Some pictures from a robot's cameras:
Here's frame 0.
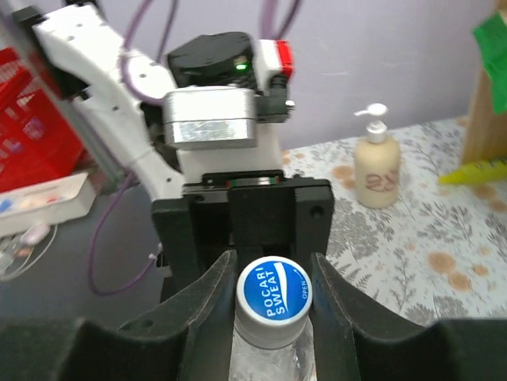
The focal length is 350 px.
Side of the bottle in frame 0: right.
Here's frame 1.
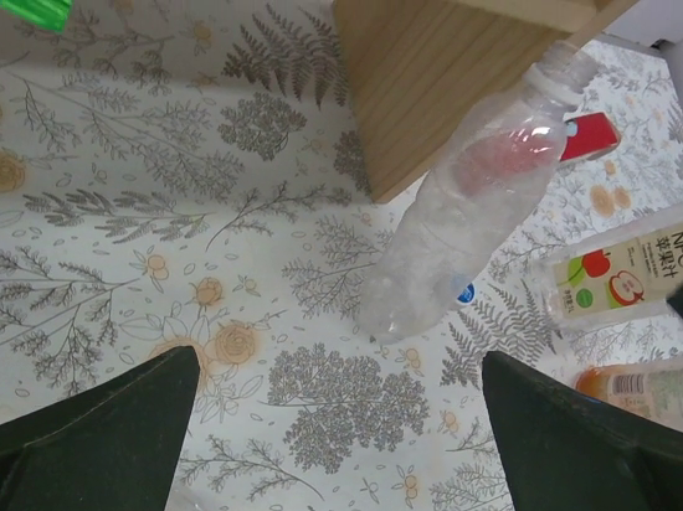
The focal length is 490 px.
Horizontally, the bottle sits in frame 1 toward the right.
